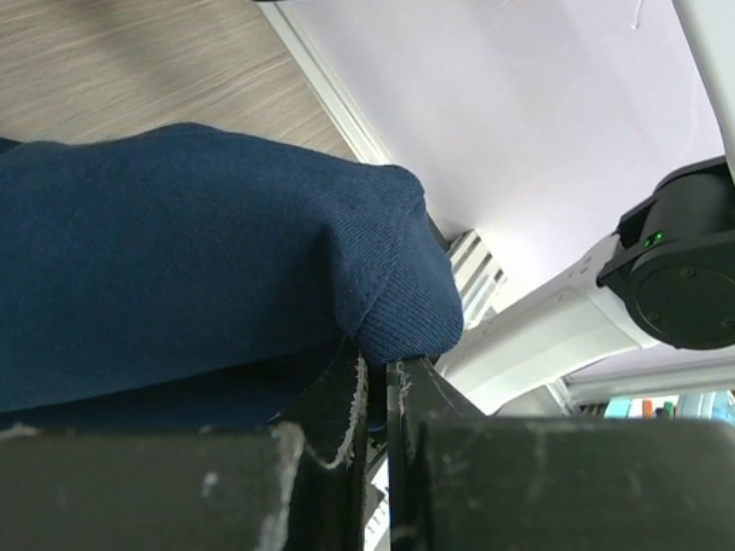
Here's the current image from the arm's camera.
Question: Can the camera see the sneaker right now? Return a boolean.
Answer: False

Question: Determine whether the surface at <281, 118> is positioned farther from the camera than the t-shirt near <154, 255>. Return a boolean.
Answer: True

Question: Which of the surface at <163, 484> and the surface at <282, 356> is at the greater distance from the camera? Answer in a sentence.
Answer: Looking at the surface at <163, 484> and the surface at <282, 356>, the one further back is the surface at <282, 356>.

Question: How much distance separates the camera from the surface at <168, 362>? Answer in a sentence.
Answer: Measured from the camera, the surface at <168, 362> is 15.6 cm away.

